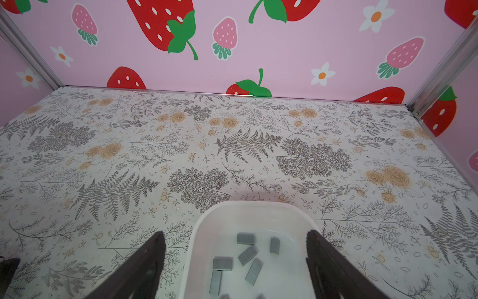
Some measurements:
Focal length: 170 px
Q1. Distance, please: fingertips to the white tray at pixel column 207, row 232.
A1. 6.3 in

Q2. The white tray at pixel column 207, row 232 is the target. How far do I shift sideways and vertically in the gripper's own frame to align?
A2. left by 1.5 in, down by 4.8 in

